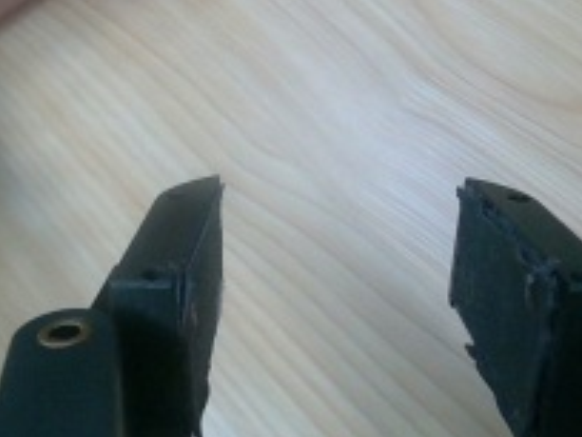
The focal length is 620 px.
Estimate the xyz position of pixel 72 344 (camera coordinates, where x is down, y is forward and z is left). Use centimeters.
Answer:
(1.4, 6.8, 2.4)

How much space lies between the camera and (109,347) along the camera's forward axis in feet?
0.222

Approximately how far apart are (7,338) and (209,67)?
0.429 ft

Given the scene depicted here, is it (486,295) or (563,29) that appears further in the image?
(563,29)

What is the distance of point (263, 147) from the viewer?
0.238 m

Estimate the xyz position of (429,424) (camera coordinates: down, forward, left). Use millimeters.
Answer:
(62, 189, -42)

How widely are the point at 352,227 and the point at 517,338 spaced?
5.44 inches

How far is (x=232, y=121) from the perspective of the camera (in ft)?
0.802

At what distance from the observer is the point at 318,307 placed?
209 millimetres

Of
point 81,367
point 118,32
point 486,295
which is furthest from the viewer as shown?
point 118,32

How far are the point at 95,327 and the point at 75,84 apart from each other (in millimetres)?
216

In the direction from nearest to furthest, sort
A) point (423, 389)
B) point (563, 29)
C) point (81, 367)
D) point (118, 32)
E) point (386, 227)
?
point (81, 367), point (423, 389), point (386, 227), point (563, 29), point (118, 32)

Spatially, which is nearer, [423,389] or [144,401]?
[144,401]

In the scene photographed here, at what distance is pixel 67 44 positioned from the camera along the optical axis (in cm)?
27.3

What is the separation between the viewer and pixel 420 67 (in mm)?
244

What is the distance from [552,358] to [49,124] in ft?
0.756

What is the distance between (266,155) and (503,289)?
0.158 meters

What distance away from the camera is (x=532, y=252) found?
80mm

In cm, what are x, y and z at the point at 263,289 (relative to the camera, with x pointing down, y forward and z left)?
(2.4, 21.4, 0.9)

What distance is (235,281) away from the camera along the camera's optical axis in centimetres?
21.6

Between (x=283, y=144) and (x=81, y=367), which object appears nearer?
(x=81, y=367)

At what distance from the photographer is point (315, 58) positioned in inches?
9.91

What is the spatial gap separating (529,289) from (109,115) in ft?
0.688
